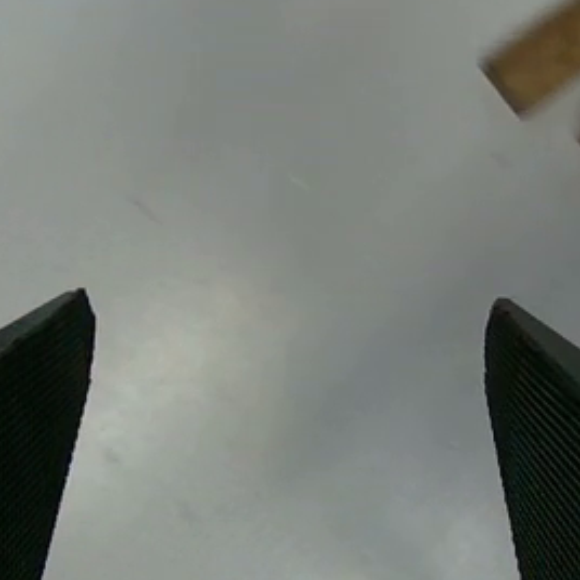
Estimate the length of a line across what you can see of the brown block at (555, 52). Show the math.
Actual size ~ 3.0 cm
Endpoints: (535, 24), (574, 77)
Size in the image = sqrt((574 - 535)**2 + (77 - 24)**2) = 66 px
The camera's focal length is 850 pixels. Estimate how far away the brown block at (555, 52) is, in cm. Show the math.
Depth = focal length * actual size / size in the image = 850 * 3.0 / 66 = 38.6 cm
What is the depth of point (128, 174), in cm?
39.0
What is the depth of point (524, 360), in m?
0.119
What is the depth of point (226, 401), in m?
0.374
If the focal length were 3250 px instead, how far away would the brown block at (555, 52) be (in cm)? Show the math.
Depth = focal length * actual size / size in the image = 3250 * 3.0 / 66 = 147.7 cm
